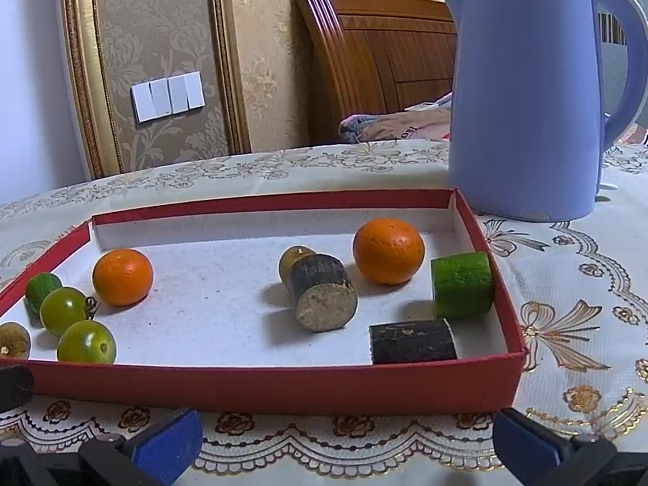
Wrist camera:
Of the green chunk and the dark cylinder, the camera is closer to the dark cylinder.
Lengthwise, the dark cylinder comes in at around 1.3 inches.
Going straight from the blue kettle near [532, 105] to the green chunk near [462, 285] covers 8.0 inches.
Measured from the camera, the tray is 6.8 inches away.
The estimated width of the green chunk is 1.3 inches.
